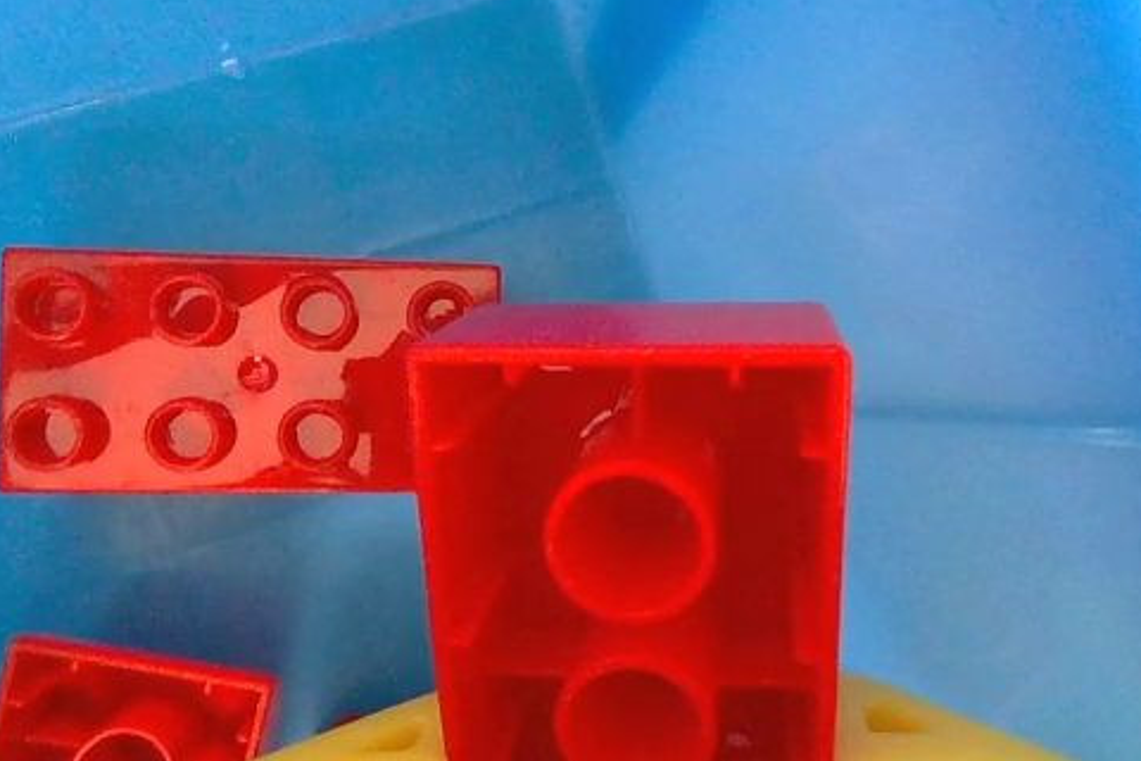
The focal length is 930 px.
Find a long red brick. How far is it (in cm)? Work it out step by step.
Position in the image: (222, 374)
Endpoints: (244, 492), (250, 256)
Size in pixels = √((250 − 244)² + (492 − 256)²) = 236 px
Physical size ≈ 3.2 cm
Distance from the camera = focal length × physical size ÷ size in pixels = 930 × 3.2 ÷ 236 = 12.6 cm
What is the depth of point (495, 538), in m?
0.07
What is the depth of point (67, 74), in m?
0.13
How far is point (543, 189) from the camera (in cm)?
14.7
